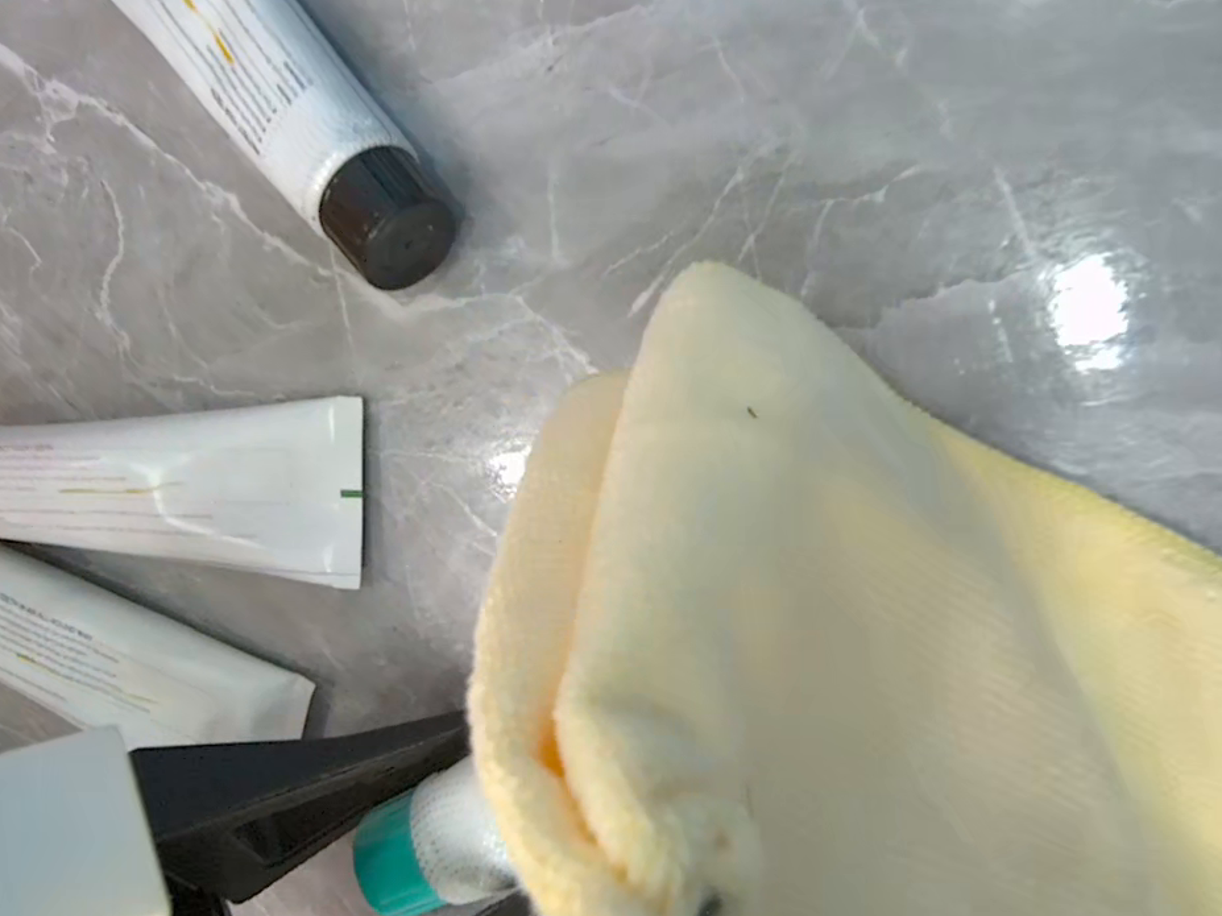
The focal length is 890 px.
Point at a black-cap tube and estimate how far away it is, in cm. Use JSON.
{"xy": [240, 59], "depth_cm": 22.6}
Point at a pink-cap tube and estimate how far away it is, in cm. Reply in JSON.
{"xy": [156, 488], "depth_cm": 25.4}
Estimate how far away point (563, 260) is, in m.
0.226
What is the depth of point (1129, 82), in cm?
17.8
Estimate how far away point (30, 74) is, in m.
0.290
